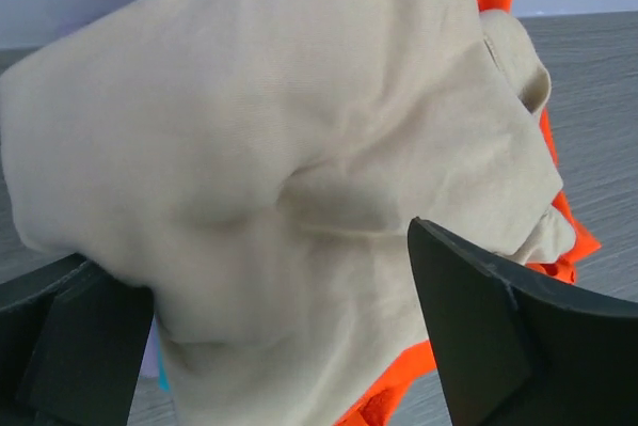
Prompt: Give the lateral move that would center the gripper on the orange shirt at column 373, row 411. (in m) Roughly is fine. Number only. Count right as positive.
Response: 0.04

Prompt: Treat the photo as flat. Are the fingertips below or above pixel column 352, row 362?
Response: above

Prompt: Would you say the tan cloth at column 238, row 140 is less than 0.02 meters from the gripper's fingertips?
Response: no

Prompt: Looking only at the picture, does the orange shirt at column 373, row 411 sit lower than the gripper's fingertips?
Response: yes

